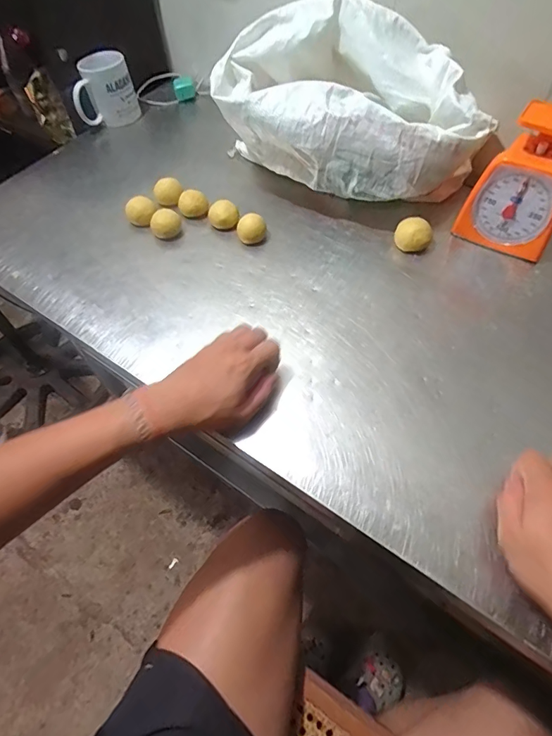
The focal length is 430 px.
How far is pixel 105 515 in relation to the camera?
1.156 metres

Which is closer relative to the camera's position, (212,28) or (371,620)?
(212,28)

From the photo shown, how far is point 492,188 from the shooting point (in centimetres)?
57.1

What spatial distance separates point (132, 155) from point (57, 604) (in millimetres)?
1011

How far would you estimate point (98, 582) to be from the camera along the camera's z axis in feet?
3.467

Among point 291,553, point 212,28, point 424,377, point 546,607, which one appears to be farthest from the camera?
point 212,28

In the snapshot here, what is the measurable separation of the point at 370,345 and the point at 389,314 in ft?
0.184

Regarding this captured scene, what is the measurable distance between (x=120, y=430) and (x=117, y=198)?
1.505ft

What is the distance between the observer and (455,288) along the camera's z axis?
0.578 meters

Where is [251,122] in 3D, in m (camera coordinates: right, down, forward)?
(-0.034, -0.336, 0.585)

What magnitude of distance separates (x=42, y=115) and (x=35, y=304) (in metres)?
0.532

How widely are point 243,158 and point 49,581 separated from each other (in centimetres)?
106.7

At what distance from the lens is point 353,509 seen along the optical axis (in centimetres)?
42.0

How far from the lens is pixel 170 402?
413 mm

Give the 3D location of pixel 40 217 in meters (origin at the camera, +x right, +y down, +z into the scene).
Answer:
(-0.362, -0.231, 0.657)

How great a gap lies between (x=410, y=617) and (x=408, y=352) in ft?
2.440

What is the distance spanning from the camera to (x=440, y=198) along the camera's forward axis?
0.675 meters

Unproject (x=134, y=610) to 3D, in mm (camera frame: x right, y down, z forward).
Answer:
(-340, 585, 1032)

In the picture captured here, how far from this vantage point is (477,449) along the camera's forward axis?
0.455 meters

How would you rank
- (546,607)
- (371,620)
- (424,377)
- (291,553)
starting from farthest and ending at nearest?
(371,620), (291,553), (424,377), (546,607)

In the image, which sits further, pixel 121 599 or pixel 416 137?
pixel 121 599

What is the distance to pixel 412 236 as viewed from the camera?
59.7cm

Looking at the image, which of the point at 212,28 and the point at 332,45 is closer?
the point at 332,45
